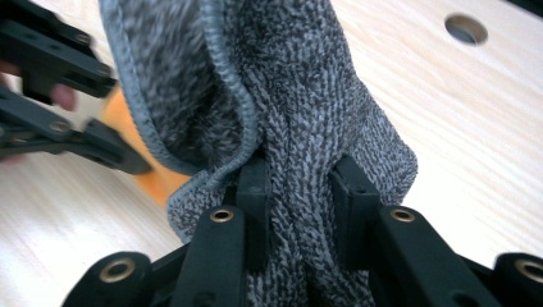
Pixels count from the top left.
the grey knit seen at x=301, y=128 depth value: 85 mm
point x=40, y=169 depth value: 210 mm
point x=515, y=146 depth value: 255 mm
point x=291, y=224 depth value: 82 mm
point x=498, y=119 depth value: 266 mm
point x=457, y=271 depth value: 51 mm
